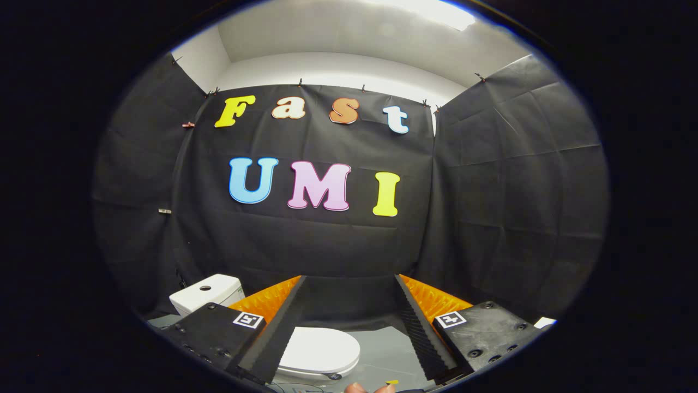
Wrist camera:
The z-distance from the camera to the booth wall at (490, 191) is 73 centimetres.
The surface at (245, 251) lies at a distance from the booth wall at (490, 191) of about 149 centimetres.
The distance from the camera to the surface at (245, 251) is 90 centimetres.
